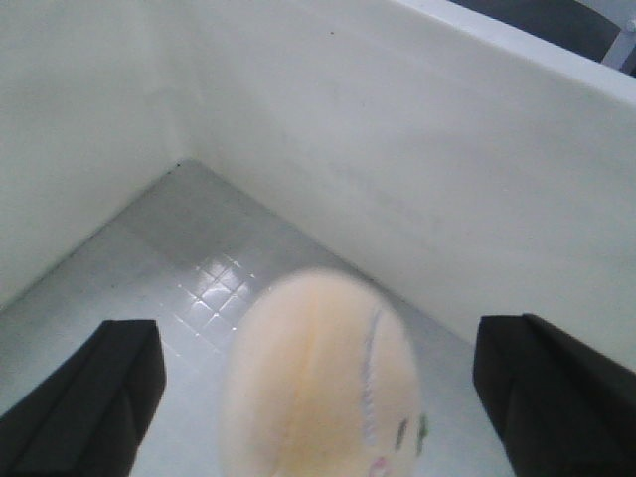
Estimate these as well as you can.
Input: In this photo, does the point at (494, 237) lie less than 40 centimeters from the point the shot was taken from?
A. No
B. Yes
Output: B.
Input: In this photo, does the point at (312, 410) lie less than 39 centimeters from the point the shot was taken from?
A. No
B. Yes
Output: B.
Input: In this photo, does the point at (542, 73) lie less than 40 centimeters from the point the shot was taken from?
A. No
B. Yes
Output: B.
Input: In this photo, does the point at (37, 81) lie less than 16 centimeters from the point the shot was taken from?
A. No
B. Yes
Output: A.
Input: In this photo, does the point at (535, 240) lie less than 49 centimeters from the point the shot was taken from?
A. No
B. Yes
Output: B.
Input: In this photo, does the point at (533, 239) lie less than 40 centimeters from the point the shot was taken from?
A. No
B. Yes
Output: B.
